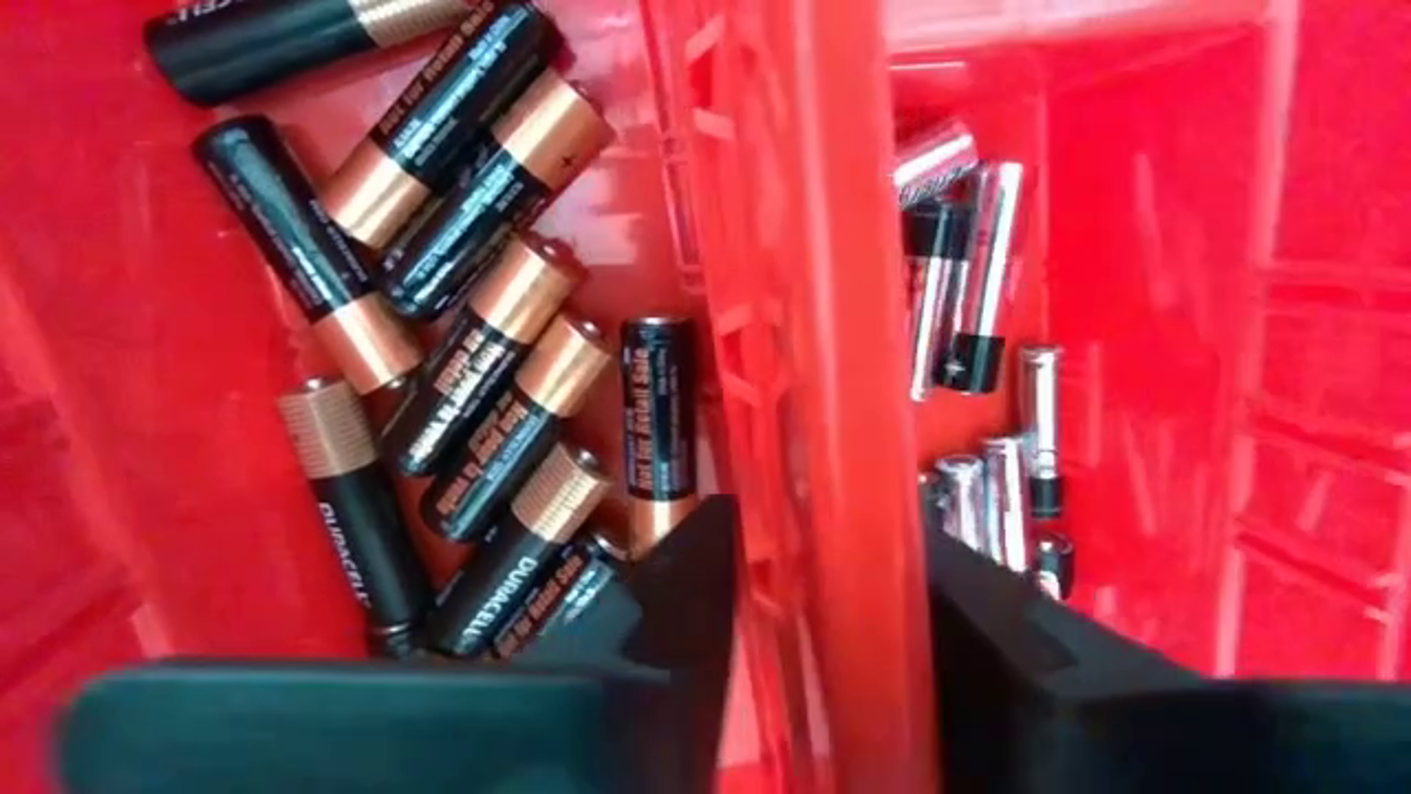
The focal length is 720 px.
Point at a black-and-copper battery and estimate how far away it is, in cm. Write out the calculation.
Location: (243, 153)
Endpoints: (222, 123), (393, 380)
Apparent span = sqrt((393 - 222)^2 + (380 - 123)^2) = 309 px
Actual span: about 5.3 cm
Depth = focal length * actual span / apparent span = 720 * 5.3 / 309 = 12.3 cm
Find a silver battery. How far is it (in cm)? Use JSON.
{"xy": [938, 155], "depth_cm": 13.9}
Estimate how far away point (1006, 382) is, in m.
0.162
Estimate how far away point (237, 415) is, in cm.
13.1
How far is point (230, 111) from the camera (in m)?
0.132
